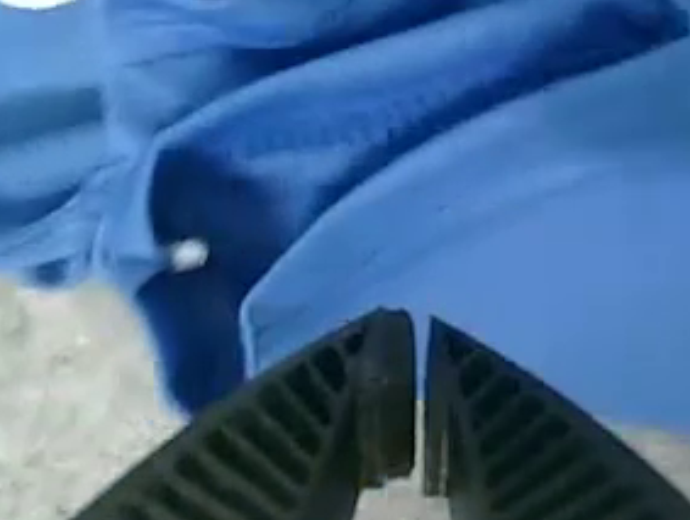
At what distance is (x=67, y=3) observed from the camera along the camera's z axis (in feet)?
0.576

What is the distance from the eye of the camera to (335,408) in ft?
0.380

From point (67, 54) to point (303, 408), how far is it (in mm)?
91

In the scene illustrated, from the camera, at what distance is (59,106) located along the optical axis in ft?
0.616

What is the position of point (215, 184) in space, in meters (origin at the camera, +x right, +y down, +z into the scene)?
(-0.020, -0.012, 0.178)

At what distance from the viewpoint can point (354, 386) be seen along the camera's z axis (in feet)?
0.392

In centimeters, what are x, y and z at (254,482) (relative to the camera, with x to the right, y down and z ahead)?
(-0.8, 2.0, 10.5)

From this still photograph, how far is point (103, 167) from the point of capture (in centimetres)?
18.8

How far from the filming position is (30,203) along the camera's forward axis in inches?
7.65

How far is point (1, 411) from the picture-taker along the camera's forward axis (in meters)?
0.237

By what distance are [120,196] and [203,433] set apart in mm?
83

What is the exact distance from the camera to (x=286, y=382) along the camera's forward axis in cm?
12.0

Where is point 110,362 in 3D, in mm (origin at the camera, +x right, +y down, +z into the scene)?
(-45, 19, 224)

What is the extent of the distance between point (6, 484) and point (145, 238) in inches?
3.64

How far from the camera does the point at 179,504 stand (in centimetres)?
10.1

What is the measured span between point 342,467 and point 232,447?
0.013 m

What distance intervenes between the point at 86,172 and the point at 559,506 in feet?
0.378
